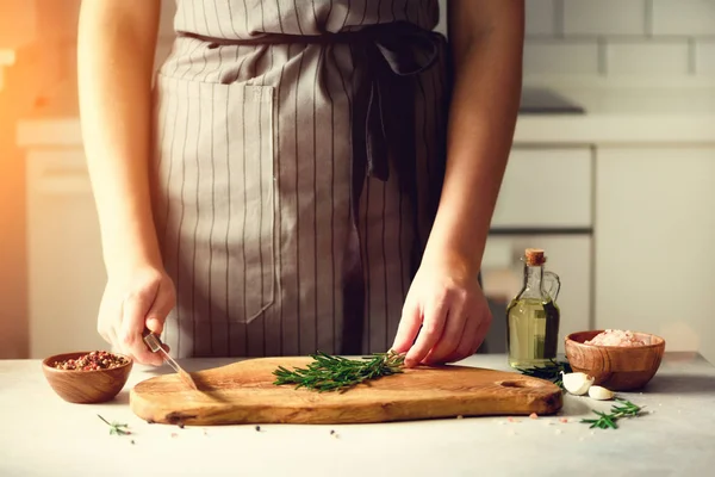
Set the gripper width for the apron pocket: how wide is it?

Approx. 15 cm

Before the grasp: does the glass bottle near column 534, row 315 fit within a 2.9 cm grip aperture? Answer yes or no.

No

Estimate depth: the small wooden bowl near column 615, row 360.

Approx. 151 cm

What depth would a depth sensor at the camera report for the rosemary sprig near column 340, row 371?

Approx. 149 cm

